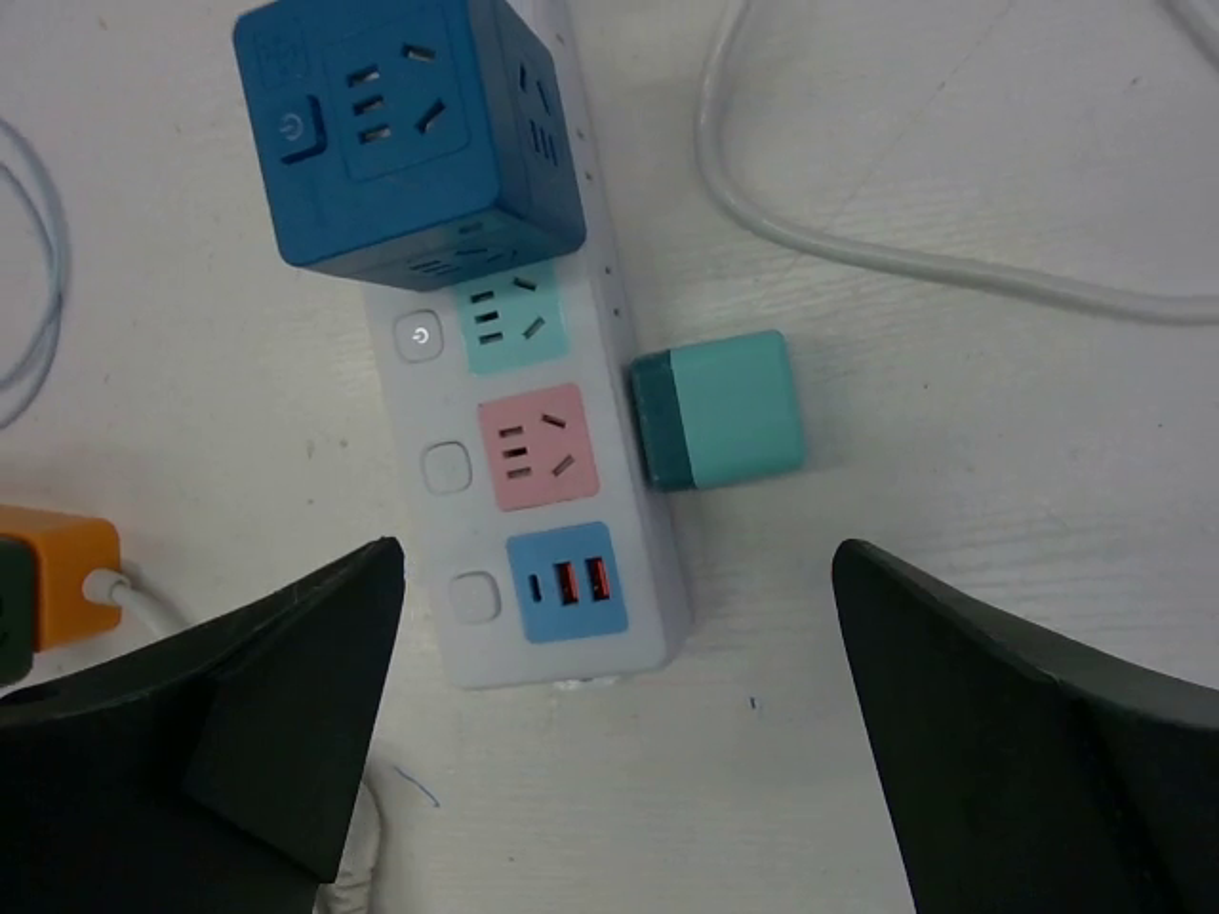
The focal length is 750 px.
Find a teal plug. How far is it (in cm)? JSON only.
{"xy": [717, 408], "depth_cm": 21.0}
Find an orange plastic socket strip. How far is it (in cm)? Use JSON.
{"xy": [69, 543], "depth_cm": 29.0}
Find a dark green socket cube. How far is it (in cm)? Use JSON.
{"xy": [19, 566], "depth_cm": 27.2}
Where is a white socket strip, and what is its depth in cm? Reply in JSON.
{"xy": [459, 534], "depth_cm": 23.4}
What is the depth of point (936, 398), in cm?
22.0
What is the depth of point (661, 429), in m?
0.215
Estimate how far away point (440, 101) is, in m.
0.159
